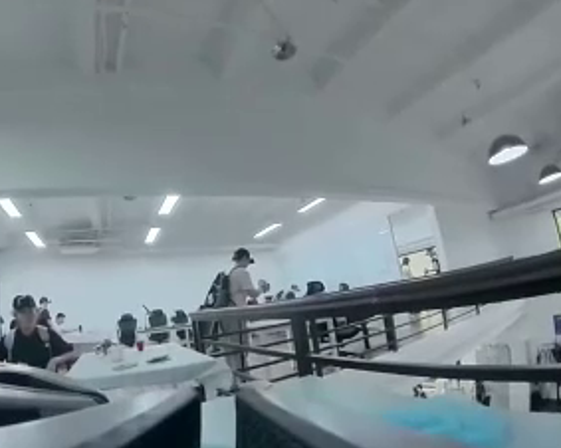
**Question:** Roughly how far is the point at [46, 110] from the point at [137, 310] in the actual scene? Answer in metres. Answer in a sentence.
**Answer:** The vector from the point at [46, 110] to the point at [137, 310] has a length of 3.70m.

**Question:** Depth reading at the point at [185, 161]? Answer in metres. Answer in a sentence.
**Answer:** The distance between the lens and the point at [185, 161] is 2.82m.

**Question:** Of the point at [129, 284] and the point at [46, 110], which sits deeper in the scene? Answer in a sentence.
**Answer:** Between the point at [46, 110] and the point at [129, 284], the one that lies farther from the camera is the point at [129, 284].

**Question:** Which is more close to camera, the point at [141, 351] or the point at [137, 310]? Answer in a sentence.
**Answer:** Of the point at [137, 310] and the point at [141, 351], the one nearer the lens is the point at [141, 351].

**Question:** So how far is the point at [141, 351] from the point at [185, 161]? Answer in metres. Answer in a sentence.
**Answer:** The point at [185, 161] lies at a distance from the point at [141, 351] of about 1.81m.

